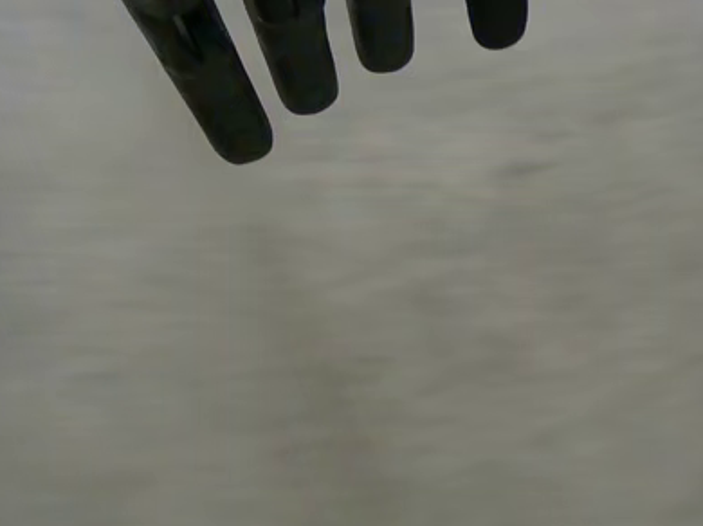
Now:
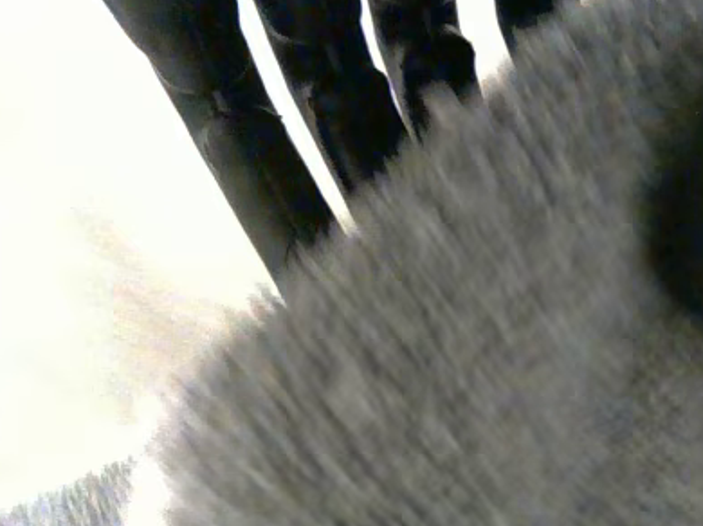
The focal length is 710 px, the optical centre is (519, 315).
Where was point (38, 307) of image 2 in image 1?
[215, 338]
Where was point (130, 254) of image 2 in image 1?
[306, 301]
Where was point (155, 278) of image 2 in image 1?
[325, 328]
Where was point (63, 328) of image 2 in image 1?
[233, 364]
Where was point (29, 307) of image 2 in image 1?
[207, 337]
